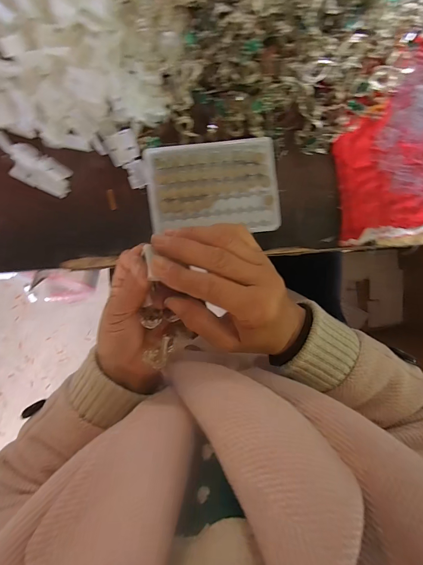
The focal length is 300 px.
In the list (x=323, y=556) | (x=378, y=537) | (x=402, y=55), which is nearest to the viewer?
(x=323, y=556)

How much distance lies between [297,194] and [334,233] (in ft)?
0.199

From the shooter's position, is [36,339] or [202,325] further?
[36,339]

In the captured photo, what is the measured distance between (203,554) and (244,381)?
0.104 m

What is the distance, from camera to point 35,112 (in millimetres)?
286

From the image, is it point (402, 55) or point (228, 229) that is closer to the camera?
point (228, 229)

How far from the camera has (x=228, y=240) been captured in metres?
0.231

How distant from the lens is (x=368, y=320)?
3.475 feet

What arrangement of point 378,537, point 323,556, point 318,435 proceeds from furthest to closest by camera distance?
point 318,435 > point 378,537 > point 323,556

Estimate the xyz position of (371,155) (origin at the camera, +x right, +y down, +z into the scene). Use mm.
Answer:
(178, -141, 339)

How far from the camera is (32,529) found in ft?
0.630

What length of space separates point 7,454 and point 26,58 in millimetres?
369

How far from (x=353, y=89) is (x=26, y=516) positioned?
447 mm

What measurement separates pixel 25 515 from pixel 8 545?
0.051ft

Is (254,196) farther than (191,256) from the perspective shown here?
Yes

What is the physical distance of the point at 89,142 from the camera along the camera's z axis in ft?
1.009

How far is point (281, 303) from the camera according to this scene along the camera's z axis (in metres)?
0.234

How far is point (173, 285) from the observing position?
223 millimetres

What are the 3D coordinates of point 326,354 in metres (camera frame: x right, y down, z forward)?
(0.103, 0.065, 0.273)

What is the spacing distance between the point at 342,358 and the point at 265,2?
11.91 inches

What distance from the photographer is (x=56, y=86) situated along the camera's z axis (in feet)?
0.899

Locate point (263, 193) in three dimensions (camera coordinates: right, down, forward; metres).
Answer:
(0.055, -0.093, 0.320)

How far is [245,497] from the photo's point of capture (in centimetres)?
17.7
